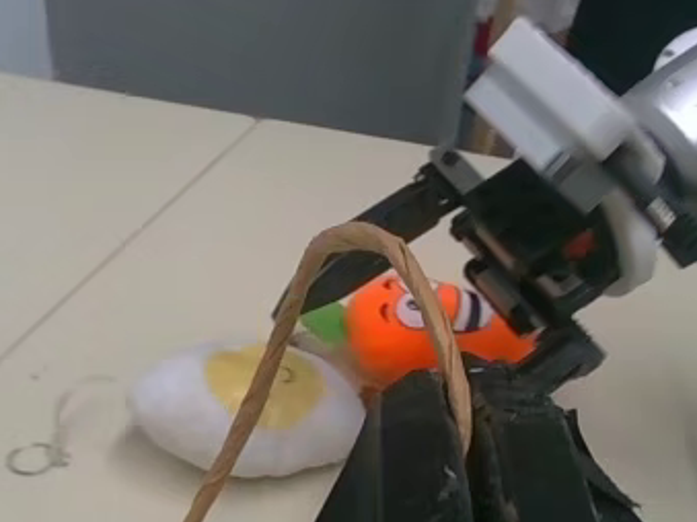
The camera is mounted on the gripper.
<question>i need the depth for pixel <617, 144>
A rough figure will do. Use a full sentence.</question>
<answer>The distance between the lens and pixel <617, 144> is 0.21 m.</answer>
<question>Guess how far pixel <451, 364> is from the lens. A rough figure will do. Use a full sentence.</question>
<answer>In this image, the depth of pixel <451, 364> is roughly 0.08 m.</answer>
<question>How far back from the lens is pixel <691, 198>? A rough figure will do. Use a full sentence.</question>
<answer>The estimated depth of pixel <691, 198> from the camera is 0.27 m.</answer>
